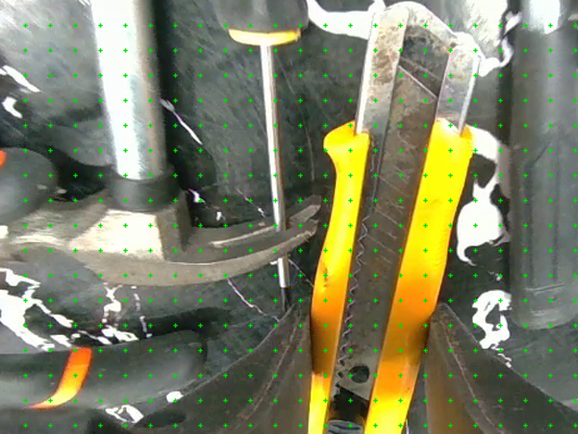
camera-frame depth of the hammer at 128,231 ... 0.13m
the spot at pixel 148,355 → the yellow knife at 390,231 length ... 0.09m
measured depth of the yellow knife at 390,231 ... 0.12m
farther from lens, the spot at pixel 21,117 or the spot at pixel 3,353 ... the spot at pixel 3,353
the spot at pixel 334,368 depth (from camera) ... 0.14m
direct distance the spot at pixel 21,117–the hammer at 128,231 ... 0.04m
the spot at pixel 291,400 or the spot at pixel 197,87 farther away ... the spot at pixel 197,87
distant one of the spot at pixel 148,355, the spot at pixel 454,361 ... the spot at pixel 148,355
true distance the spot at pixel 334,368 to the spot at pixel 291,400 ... 0.05m
